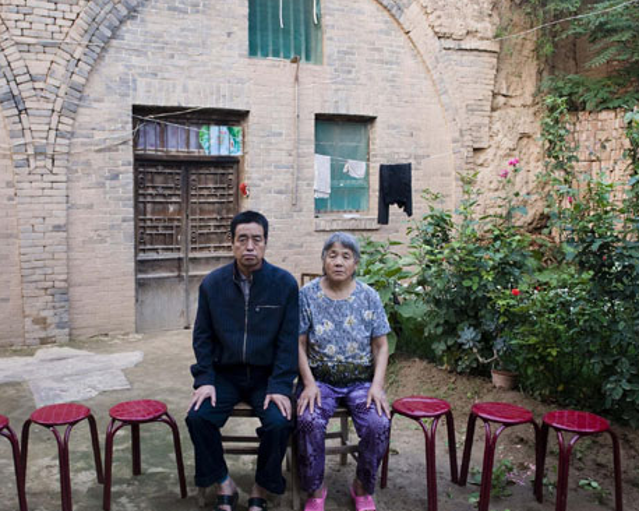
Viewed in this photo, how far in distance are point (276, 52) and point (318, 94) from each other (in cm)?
79

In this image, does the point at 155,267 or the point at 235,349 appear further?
the point at 155,267

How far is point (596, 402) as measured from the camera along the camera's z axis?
15.5ft

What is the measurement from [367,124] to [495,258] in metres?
4.85

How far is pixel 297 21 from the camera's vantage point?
9.04 metres

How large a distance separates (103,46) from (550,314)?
5.75 metres

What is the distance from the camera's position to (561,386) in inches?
191

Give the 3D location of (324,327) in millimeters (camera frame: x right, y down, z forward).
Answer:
(26, 405, 3750)

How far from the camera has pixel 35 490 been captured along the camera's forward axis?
12.5 feet

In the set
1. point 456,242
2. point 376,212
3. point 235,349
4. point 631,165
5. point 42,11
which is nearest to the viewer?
point 235,349

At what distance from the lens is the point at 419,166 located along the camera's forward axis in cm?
991

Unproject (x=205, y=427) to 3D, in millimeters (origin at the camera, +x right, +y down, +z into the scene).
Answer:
(-592, 896, 3425)

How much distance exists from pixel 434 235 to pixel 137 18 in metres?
4.58

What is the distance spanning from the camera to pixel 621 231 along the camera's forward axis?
168 inches

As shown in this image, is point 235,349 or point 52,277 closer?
point 235,349

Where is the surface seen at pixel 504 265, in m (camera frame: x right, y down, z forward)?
(1.46, 0.08, 5.34)

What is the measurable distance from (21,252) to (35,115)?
1.54 metres

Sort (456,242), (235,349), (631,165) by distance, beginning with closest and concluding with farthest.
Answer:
(235,349) → (631,165) → (456,242)

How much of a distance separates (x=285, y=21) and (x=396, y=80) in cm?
185

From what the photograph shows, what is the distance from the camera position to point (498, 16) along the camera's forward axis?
10.5 m

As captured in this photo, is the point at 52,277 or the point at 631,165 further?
the point at 52,277

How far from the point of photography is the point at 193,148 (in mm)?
8416

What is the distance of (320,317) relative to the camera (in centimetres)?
376
